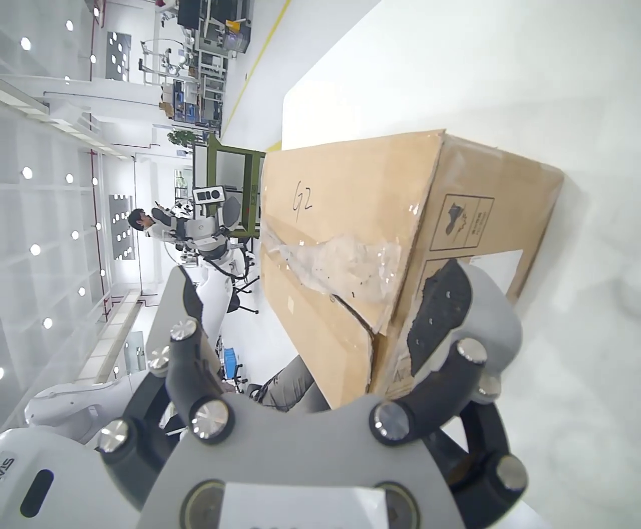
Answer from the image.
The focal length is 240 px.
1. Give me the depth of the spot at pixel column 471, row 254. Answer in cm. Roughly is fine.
Looks like 15 centimetres.
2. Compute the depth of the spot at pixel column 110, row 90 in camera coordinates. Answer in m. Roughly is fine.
I'd estimate 5.03 metres.
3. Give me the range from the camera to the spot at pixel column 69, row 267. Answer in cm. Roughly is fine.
It's about 500 centimetres away.
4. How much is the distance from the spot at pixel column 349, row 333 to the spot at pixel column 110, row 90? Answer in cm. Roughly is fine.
Somewhere around 771 centimetres.
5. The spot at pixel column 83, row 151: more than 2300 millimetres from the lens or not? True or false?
True.
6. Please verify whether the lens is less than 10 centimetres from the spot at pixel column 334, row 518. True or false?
True.
